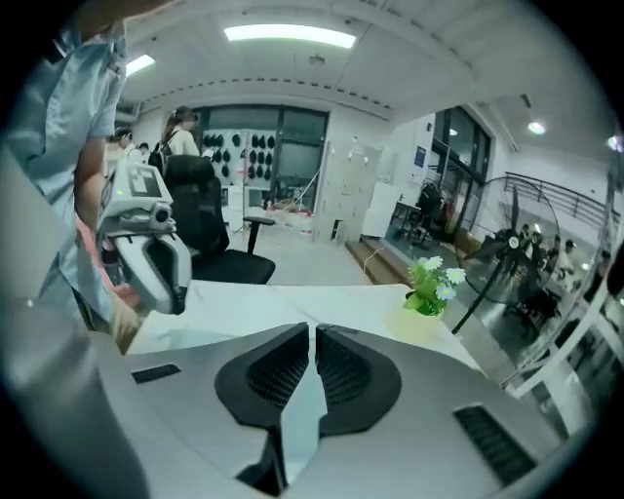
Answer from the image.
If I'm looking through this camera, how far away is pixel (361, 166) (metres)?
Roughly 2.20 metres.
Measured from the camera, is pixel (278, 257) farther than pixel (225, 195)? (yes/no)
no
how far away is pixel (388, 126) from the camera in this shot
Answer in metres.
Estimated at 2.23 metres.
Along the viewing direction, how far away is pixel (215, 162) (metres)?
Approximately 2.49 metres.
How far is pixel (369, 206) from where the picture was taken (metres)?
Its depth is about 2.53 metres.
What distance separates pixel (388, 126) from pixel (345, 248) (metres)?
Approximately 2.68 metres.
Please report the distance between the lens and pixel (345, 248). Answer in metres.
2.68 metres from the camera.
